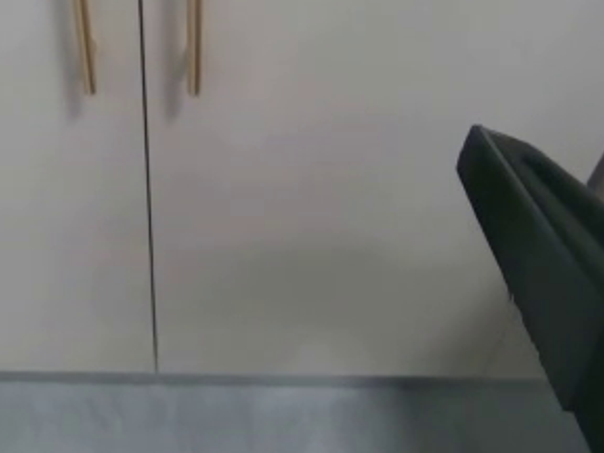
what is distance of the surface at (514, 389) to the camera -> 112.6 centimeters
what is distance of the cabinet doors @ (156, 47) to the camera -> 54.8 centimeters
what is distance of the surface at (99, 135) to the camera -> 60.8 centimeters
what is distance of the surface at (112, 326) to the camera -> 83.1 centimeters
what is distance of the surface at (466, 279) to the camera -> 83.9 centimeters
